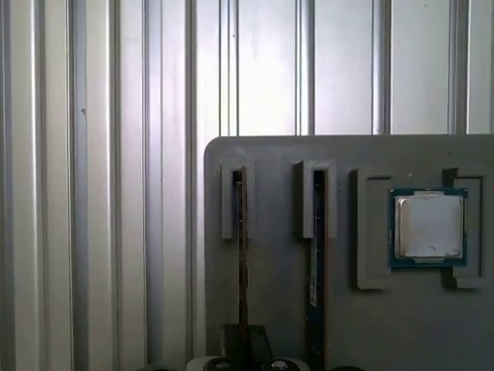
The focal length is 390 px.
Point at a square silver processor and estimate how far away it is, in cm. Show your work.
Location: (427, 216)
Opposite edges: (428, 260), (430, 191)
Span in the image = sqrt((430 - 428)^2 + (260 - 191)^2) = 69 px
True span ≈ 3.2 cm
Distance from the camera = focal length * true span / span in the image = 390 * 3.2 / 69 = 18.1 cm
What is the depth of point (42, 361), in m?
0.20
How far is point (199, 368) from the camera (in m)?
0.12
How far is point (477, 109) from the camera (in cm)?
19.4
